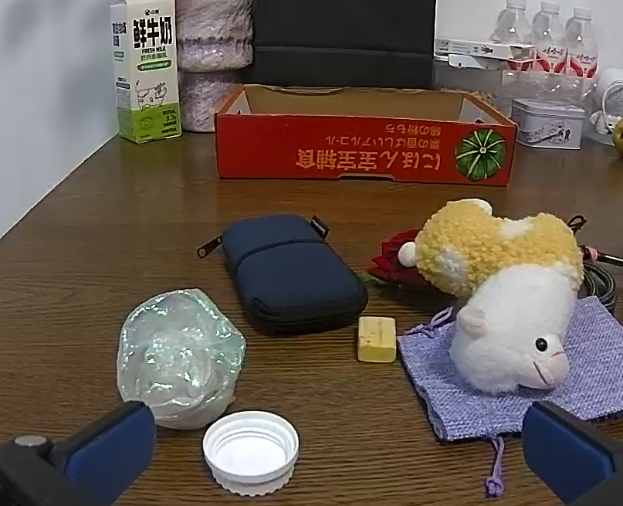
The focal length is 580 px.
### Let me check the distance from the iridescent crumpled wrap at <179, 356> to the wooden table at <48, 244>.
28.3 cm

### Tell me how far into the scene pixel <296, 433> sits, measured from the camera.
26.8 cm

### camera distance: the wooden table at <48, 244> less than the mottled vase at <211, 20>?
Yes

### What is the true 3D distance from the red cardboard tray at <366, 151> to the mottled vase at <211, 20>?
32.7 cm

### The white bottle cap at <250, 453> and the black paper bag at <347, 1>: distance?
68.9 cm

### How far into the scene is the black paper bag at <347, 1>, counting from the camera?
75.9 cm

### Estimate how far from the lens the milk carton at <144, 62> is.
73.6 cm

